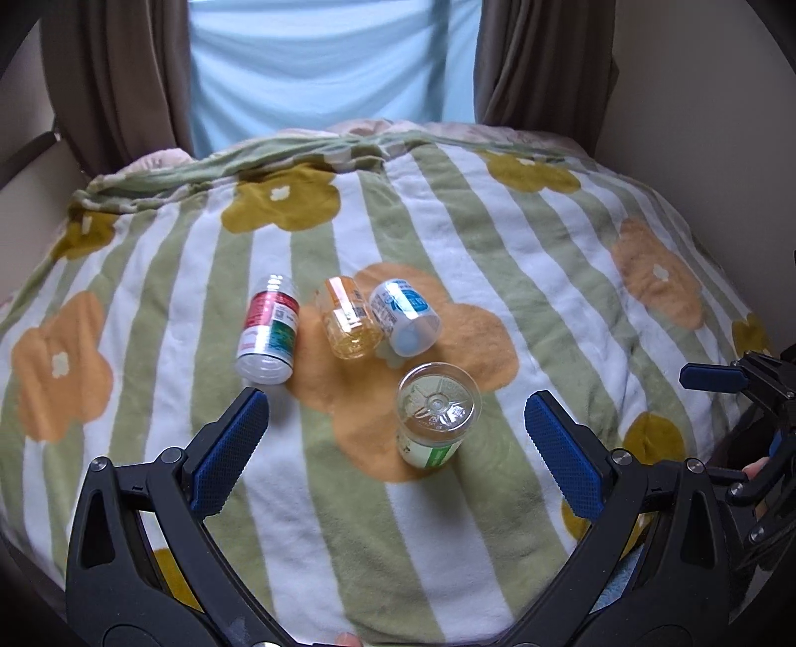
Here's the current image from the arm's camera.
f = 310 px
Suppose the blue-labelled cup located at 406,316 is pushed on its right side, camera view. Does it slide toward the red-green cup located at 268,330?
yes
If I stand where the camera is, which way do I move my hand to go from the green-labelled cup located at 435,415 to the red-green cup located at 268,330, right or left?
left
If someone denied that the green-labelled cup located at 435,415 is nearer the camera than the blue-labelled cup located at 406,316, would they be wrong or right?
wrong
